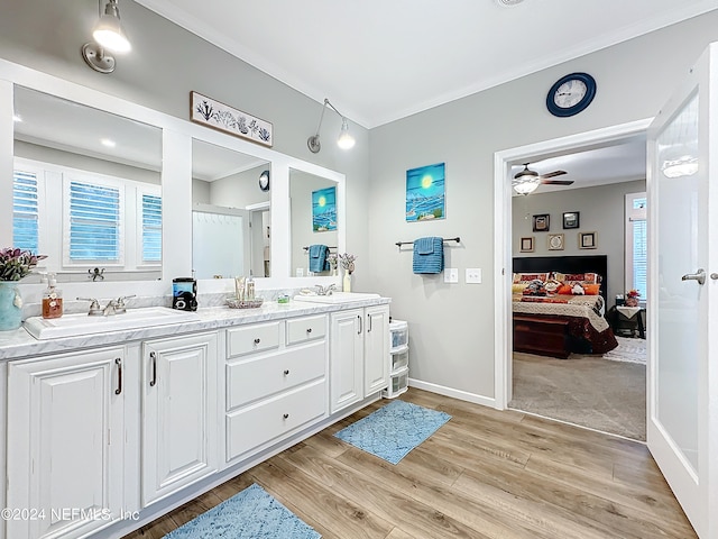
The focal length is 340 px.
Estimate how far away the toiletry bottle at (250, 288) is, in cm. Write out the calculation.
Opposite edges: (250, 276), (250, 300)
Real size ≈ 17.0 cm
Size in the image = 300 − 276 = 24 px
Distance = focal length × real size / size in the image = 340 × 17.0 / 24 = 240.8 cm
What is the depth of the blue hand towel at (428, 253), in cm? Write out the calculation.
Opposite edges: (428, 236), (428, 274)
Real size ≈ 34.1 cm
Size in the image = 274 − 236 = 38 px
Distance = focal length × real size / size in the image = 340 × 34.1 / 38 = 305.1 cm
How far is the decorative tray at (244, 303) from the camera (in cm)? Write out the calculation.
Opposite edges: (225, 303), (262, 303)
Real size ≈ 24.4 cm
Size in the image = 262 − 225 = 37 px
Distance = focal length × real size / size in the image = 340 × 24.4 / 37 = 224.2 cm
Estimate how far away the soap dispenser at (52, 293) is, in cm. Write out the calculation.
Opposite edges: (52, 273), (52, 319)
Real size ≈ 21.2 cm
Size in the image = 319 − 273 = 46 px
Distance = focal length × real size / size in the image = 340 × 21.2 / 46 = 156.7 cm
